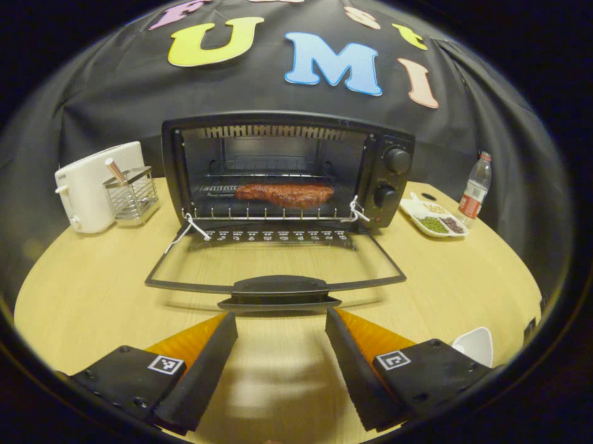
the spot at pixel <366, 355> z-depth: 8cm.
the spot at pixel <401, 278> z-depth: 22cm.
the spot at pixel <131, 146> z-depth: 33cm.
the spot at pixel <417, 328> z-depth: 18cm.
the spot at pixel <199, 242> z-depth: 30cm.
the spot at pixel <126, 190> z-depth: 27cm.
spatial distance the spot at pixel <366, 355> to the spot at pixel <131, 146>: 59cm.
